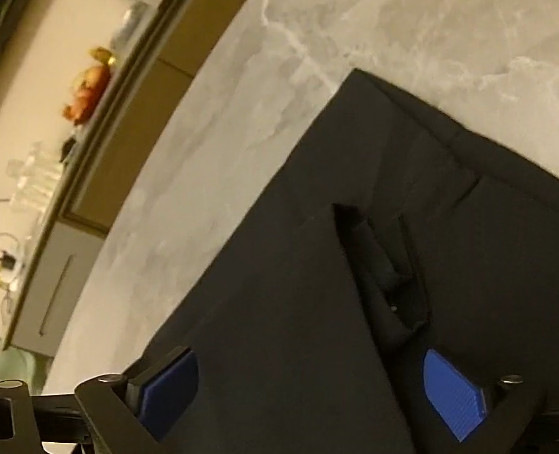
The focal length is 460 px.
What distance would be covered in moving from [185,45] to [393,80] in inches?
44.48

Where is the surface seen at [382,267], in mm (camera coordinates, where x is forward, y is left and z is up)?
(174, -39, -15)

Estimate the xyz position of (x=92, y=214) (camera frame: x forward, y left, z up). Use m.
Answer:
(1.409, 0.603, 0.048)

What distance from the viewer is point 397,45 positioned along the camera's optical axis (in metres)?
0.230

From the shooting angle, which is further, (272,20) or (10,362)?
(10,362)

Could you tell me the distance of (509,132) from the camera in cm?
15.5

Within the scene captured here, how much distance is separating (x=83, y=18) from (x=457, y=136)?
1598 millimetres

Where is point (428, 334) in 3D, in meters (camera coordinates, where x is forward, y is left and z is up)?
(0.148, -0.050, -0.036)

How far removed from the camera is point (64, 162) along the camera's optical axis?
1460 millimetres

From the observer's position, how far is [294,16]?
1.179 ft

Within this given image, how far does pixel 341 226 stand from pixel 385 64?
97 millimetres

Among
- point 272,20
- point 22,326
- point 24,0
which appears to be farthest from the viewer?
point 22,326

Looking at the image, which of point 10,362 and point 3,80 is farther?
point 10,362

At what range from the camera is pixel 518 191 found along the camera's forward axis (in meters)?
0.146

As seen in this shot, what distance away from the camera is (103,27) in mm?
1438

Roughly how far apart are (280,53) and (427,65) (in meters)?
0.171

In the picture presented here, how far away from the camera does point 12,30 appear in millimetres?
1267

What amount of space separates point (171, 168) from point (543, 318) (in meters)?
0.396

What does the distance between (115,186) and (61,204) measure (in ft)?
0.669

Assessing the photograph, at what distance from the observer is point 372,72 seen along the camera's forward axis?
0.788ft

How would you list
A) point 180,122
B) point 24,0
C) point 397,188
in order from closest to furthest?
point 397,188 < point 180,122 < point 24,0

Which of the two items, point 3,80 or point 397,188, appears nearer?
point 397,188

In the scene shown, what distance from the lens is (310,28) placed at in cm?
32.4
